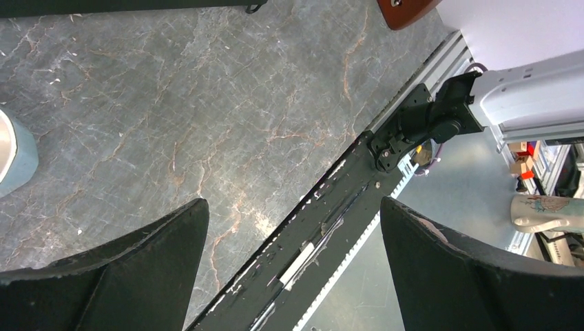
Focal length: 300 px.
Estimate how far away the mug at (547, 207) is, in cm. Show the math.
True span ≈ 8.1 cm
Edges: (547, 196), (547, 230)
Apparent span = 230 - 196 = 34 px
Distance = focal length · true span / apparent span = 300 · 8.1 / 34 = 71.5 cm
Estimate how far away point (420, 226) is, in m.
0.102
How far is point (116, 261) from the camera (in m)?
0.076
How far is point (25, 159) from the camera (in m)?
0.215
